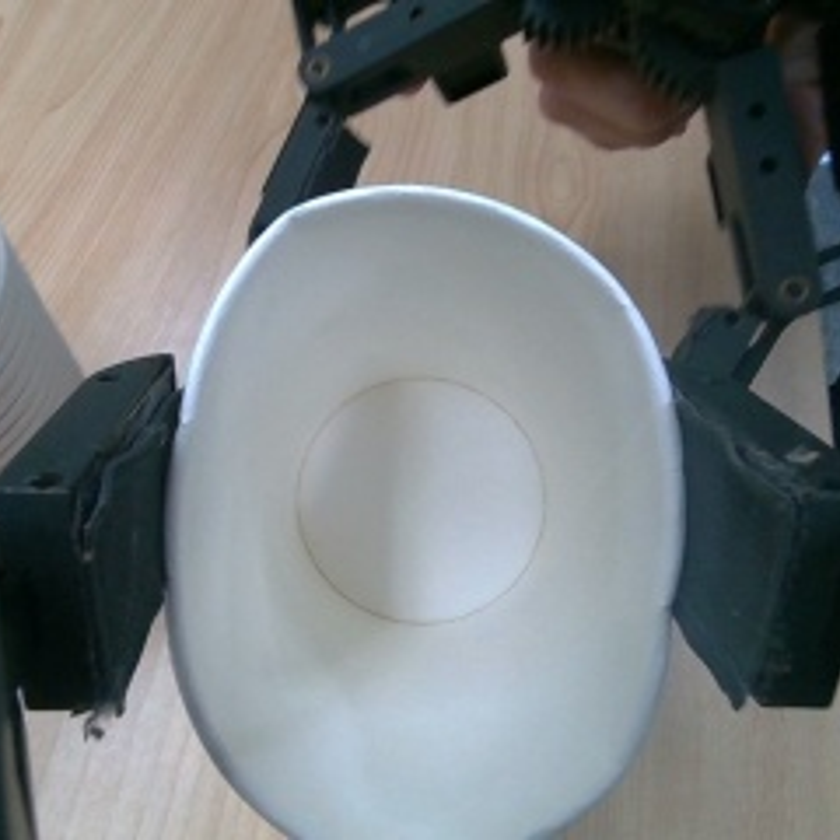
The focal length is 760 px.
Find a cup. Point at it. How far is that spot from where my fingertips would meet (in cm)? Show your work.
Where the fingertips would meet: pixel (421, 470), depth ≈ 11.4 cm
Cup: pixel (421, 509), depth ≈ 13.3 cm
Ahead = object depth − fingertip depth = 13.3 − 11.4 = 1.9 cm
Right of the fingertips ≈ 0.2 cm
Down from the fingertips ≈ 0.8 cm
Total distance = √(ahead² + right² + down²) = √(1.9² + 0.2² + 0.8²) = 2.1 cm
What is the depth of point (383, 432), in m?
0.134
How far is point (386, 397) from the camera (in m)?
0.133
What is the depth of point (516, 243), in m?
0.095
